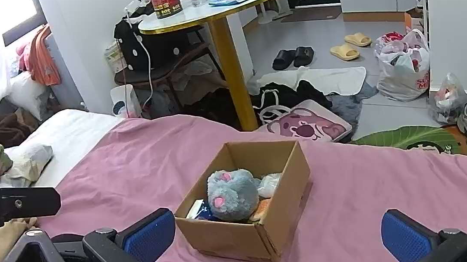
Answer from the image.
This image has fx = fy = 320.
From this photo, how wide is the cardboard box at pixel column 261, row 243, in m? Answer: about 0.17 m
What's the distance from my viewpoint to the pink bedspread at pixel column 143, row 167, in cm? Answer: about 74 cm
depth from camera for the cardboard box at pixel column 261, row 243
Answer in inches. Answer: about 16 in
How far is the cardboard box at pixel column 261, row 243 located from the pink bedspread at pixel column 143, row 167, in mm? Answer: about 454 mm
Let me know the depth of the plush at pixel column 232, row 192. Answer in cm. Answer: about 47 cm
